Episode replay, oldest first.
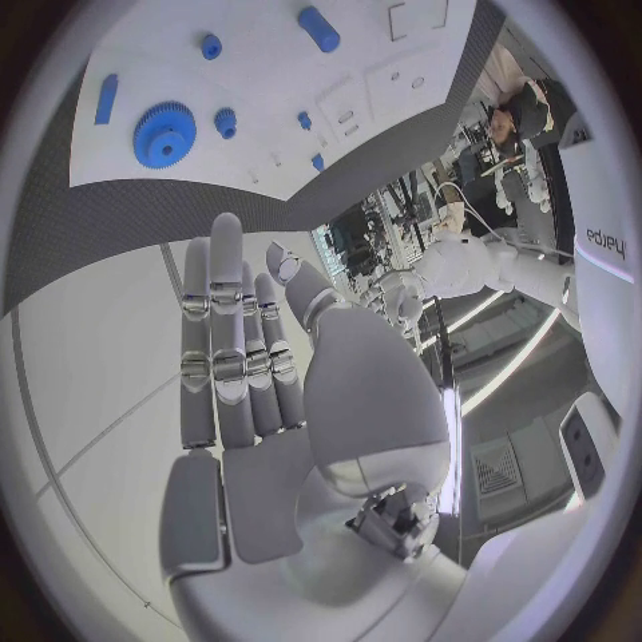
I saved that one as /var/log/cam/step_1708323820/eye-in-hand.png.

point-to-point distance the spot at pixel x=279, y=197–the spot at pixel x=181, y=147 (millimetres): 277
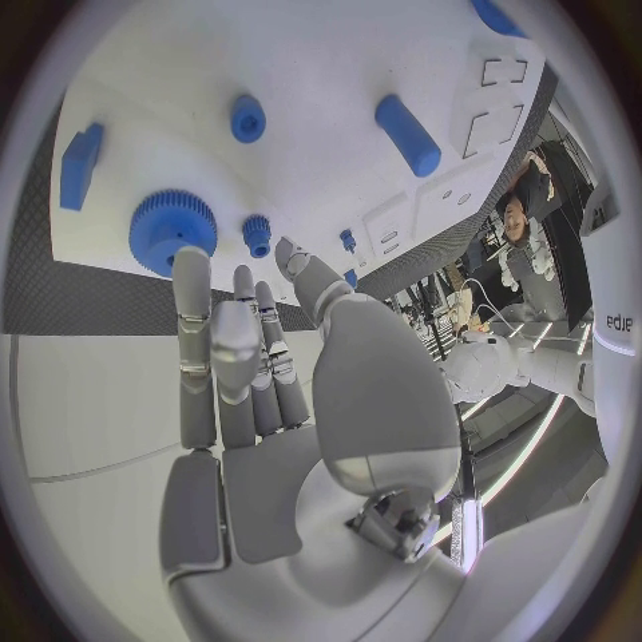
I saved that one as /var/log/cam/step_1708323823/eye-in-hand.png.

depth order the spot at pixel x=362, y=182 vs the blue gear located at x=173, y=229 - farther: spot at pixel x=362, y=182
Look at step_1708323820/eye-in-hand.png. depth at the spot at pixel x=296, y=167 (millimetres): 290
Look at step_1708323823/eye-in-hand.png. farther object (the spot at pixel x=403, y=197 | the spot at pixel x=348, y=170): spot at pixel x=403, y=197
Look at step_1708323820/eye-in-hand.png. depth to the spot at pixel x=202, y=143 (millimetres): 142
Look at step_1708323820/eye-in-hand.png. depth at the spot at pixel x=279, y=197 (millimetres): 368
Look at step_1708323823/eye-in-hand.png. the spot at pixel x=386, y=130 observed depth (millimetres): 71
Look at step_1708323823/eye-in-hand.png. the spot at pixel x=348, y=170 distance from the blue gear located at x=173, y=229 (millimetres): 120
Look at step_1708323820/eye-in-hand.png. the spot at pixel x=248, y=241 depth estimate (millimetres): 1213
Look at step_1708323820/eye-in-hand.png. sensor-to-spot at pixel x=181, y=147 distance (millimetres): 112
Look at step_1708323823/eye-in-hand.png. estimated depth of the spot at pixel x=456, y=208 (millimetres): 199
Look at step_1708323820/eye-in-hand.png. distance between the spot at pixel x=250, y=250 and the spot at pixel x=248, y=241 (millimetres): 64
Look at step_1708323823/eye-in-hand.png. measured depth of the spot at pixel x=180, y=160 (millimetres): 66
